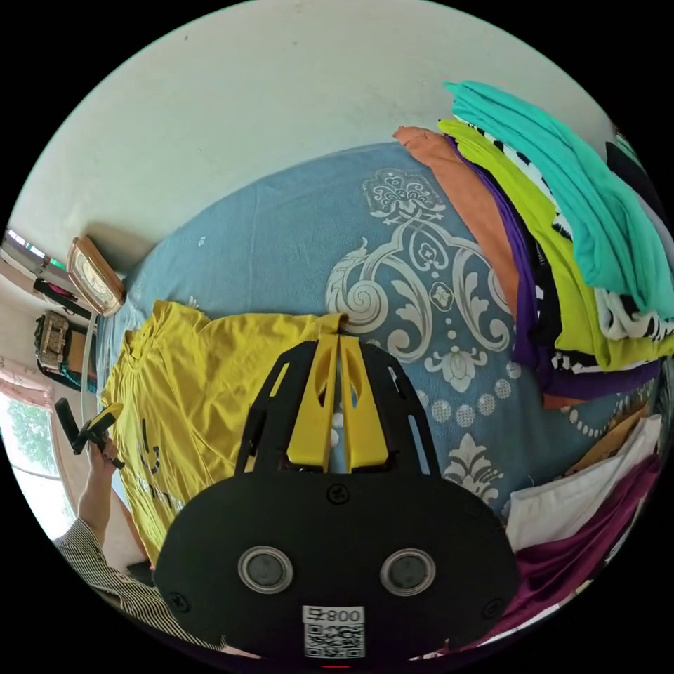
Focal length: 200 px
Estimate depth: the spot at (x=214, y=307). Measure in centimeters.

Approximately 26.8 centimeters.

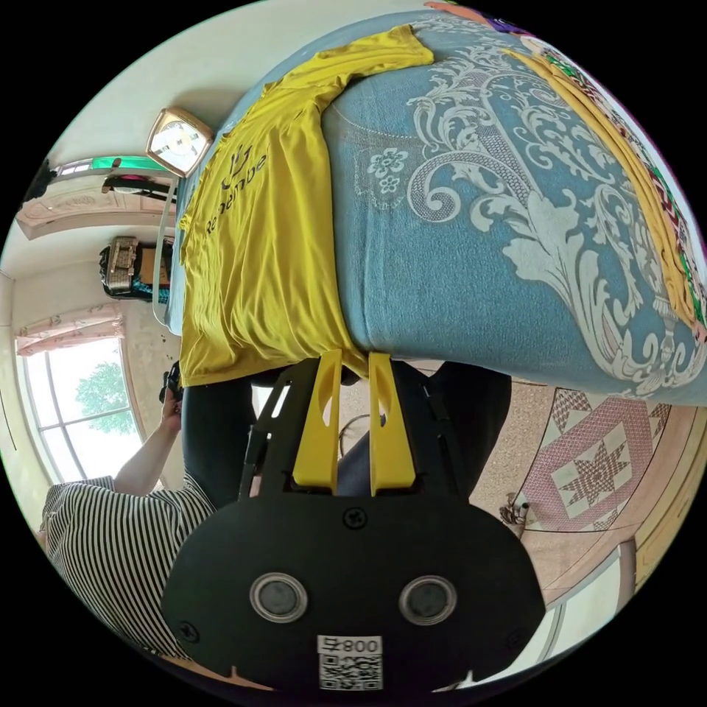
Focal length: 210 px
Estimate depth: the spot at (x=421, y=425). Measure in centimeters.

Approximately 7.6 centimeters.

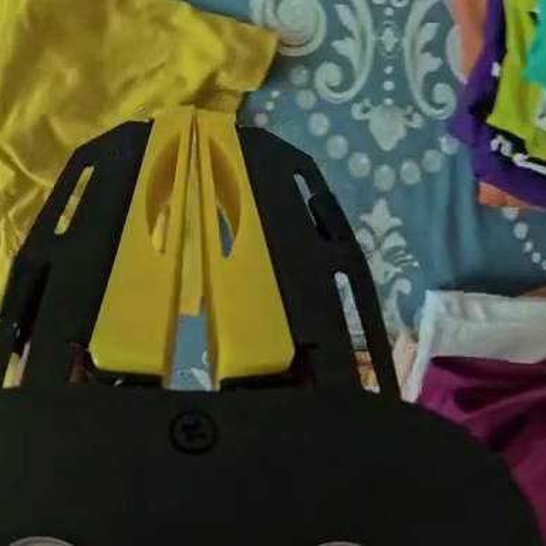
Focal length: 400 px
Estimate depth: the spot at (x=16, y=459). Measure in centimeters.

Approximately 4.7 centimeters.

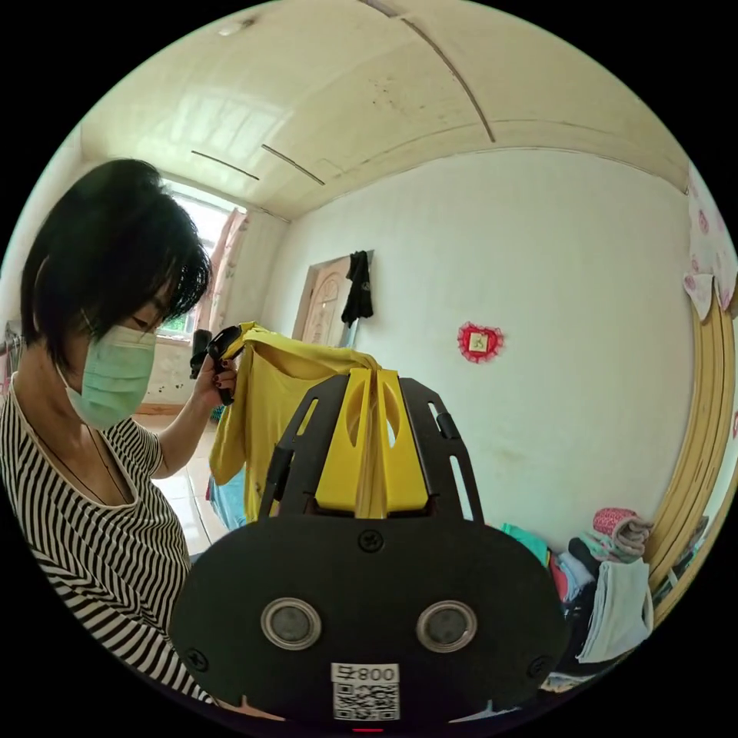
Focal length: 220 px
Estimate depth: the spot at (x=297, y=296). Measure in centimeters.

Approximately 241.7 centimeters.

